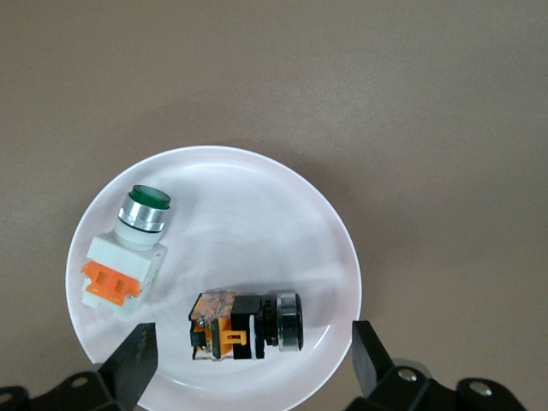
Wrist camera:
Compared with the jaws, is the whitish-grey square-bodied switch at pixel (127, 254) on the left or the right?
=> left
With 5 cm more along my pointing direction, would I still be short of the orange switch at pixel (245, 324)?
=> no
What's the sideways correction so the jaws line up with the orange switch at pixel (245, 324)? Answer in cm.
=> left: 0.7
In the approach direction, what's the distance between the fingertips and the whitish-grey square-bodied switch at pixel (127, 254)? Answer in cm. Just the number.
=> 3.2
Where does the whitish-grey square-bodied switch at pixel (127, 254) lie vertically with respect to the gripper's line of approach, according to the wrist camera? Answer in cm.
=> up: 2.8
